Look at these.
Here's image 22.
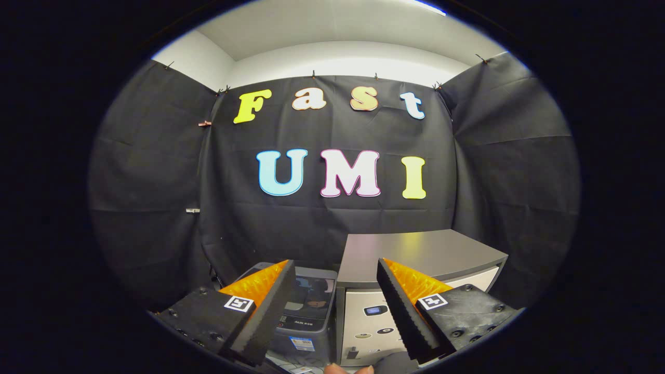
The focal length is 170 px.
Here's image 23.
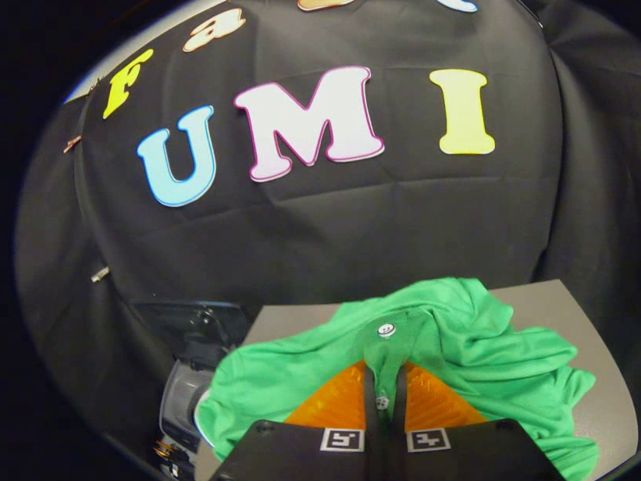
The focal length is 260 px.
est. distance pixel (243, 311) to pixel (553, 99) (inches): 38.5
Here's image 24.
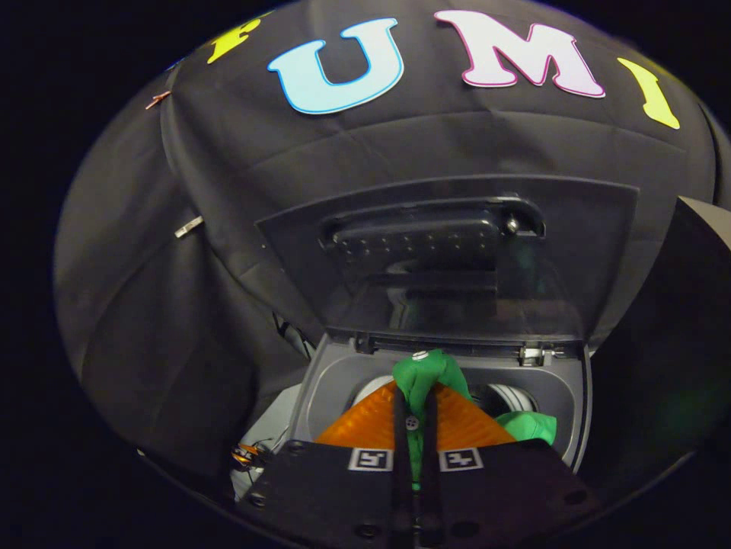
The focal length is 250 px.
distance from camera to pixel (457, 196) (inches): 6.2
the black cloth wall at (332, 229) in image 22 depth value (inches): 37.6
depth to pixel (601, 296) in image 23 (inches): 15.2
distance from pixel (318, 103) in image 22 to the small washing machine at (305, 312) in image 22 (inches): 49.5
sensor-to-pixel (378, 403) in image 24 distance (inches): 4.4
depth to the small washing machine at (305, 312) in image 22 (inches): 13.7
